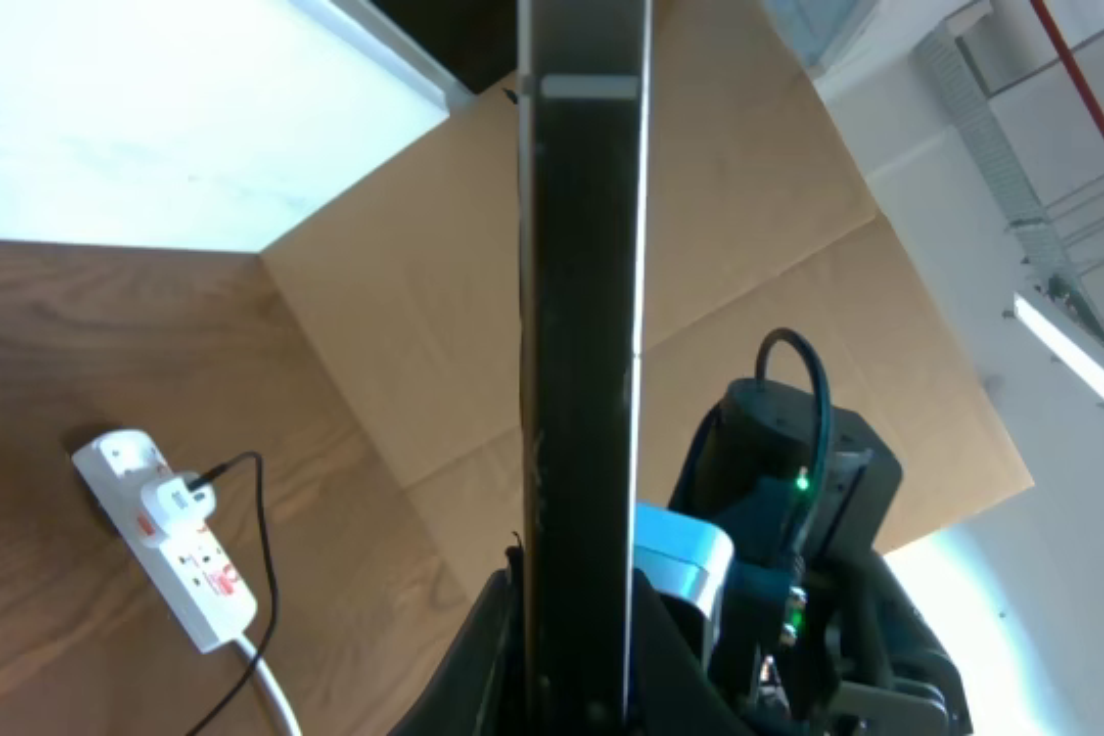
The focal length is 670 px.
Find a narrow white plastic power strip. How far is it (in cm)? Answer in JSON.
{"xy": [156, 512], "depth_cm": 54.0}
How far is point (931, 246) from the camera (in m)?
3.172
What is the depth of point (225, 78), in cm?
60.0
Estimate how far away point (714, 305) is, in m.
0.887
